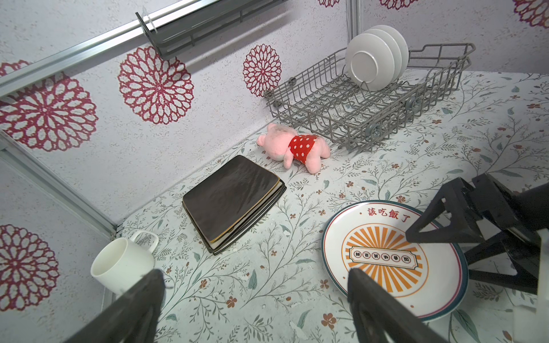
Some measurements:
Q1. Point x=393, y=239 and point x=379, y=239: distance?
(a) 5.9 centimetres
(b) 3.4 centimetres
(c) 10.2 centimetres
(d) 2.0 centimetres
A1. (d)

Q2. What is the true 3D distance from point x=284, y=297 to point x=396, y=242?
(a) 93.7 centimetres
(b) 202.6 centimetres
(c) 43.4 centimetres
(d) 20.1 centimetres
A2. (d)

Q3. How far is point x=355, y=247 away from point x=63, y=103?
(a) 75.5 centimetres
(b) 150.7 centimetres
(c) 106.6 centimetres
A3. (a)

